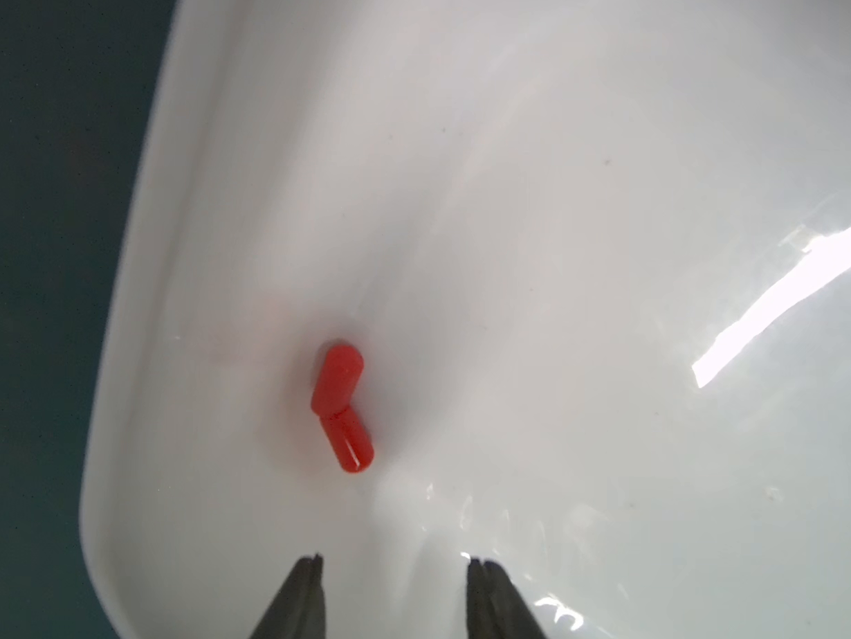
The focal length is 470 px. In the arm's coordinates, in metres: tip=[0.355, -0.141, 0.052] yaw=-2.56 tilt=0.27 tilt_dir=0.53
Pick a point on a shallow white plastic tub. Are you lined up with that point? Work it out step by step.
Shallow white plastic tub: pixel (659, 183)
Where the gripper would land: (439, 461)
Gap right in the image ≈ 0.038 m
Gap up in the image ≈ 0.073 m
Image right, in the arm's axes = (cos(yaw), sin(yaw)) = (cos(-2.56), sin(-2.56)) = (-0.836, -0.549)
Image up, in the arm's axes = (-sin(yaw), cos(yaw)) = (0.549, -0.836)
Move = gap right * image right + gap up * image up = 0.038 * (-0.836, -0.549) + 0.073 * (0.549, -0.836) = (0.008, -0.082) m
New position = tip + move = (0.355, -0.141) + (0.008, -0.082) = (0.363, -0.223) m
Length of the move = sqrt(0.008^2 + (-0.082)^2) = 0.082 m
Lined up (within 0.02 m)? 0.082 >= 0.02, so no
